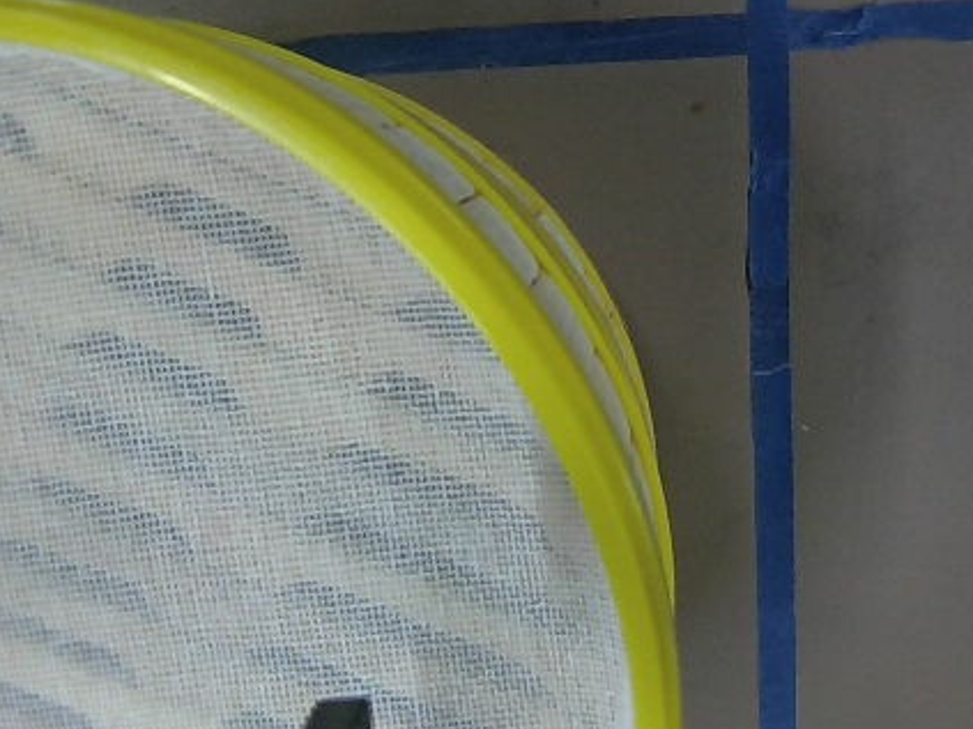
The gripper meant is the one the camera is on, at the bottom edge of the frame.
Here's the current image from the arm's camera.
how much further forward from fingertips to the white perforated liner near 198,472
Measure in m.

Something like 0.036 metres.

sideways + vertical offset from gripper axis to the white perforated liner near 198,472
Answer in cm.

The sideways and vertical offset from the gripper's axis to the white perforated liner near 198,472 is 8.2 centimetres to the left and 3.0 centimetres up.

